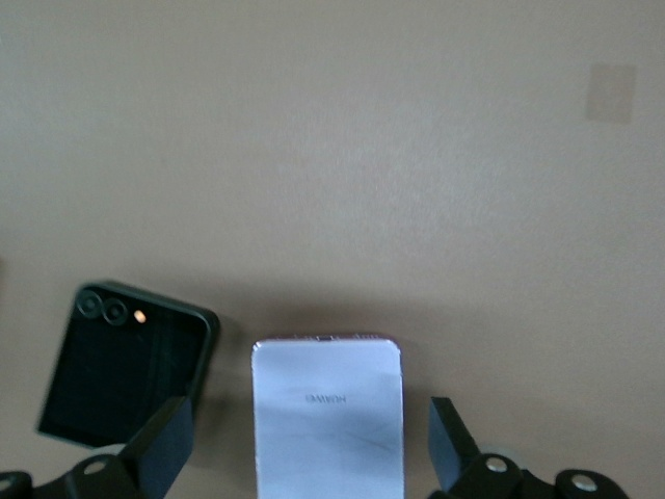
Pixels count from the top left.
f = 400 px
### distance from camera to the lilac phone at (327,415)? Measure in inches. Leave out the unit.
7.6

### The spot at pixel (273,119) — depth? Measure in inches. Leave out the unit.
8.3

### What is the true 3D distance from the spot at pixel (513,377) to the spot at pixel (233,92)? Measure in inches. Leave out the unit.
8.3

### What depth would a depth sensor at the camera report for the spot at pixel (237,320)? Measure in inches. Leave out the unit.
8.5

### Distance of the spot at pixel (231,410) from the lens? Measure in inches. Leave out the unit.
8.5

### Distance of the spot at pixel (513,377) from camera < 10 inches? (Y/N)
Y

